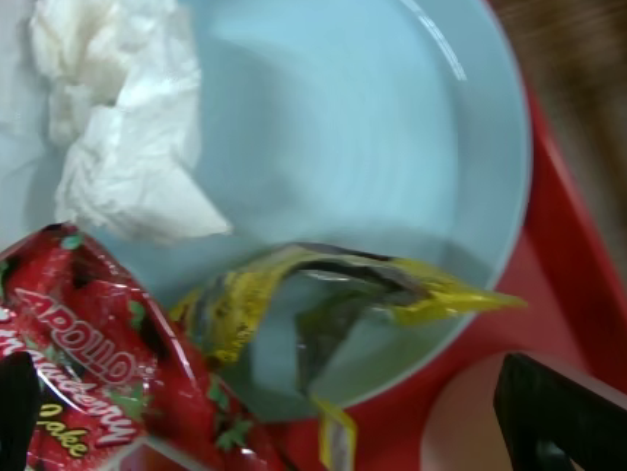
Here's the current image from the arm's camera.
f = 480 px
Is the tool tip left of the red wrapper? No
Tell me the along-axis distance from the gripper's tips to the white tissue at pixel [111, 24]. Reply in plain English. The approach depth from the fingertips to the white tissue at pixel [111, 24] is about 8.3 cm.
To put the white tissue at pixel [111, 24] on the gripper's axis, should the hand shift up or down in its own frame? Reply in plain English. To aim directly at the white tissue at pixel [111, 24], the end effector must shift, in its own frame, up.
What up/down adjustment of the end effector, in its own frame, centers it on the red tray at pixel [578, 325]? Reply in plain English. For the arm to point straight at the red tray at pixel [578, 325], its up/down shift in gripper coordinates is 4.5 cm down.
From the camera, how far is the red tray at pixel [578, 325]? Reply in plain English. The red tray appears at a camera distance of 17.7 cm.
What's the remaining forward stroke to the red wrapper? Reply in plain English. Measured along the approach axis, the fingertips are short of the red wrapper by 2.0 cm.
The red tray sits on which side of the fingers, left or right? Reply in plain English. To line up with the red tray, the gripper must shift right.
